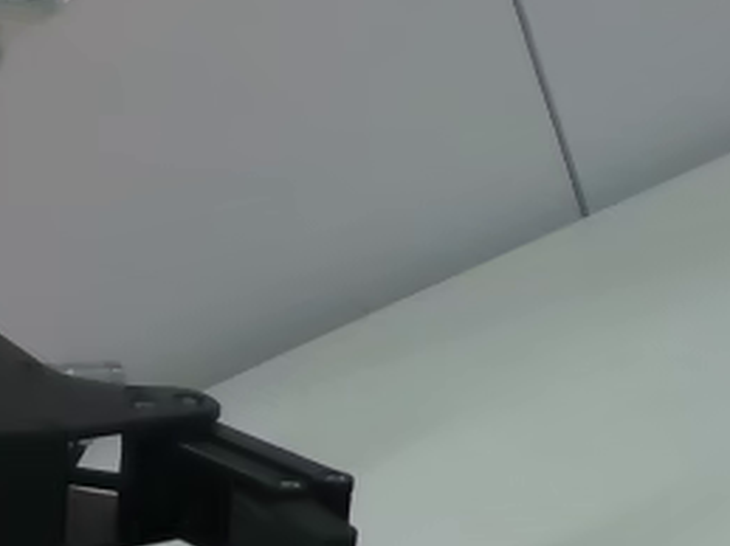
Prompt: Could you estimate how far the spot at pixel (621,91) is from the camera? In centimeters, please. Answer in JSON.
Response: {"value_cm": 91.4}

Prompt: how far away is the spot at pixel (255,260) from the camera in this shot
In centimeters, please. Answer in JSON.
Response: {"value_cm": 89.0}

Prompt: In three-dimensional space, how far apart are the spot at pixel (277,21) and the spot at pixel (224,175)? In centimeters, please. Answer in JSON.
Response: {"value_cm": 8.1}

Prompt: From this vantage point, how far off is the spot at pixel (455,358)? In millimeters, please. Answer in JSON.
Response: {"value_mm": 769}

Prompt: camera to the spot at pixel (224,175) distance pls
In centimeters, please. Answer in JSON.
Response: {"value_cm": 87.6}

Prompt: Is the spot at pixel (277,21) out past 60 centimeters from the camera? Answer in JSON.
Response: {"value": true}

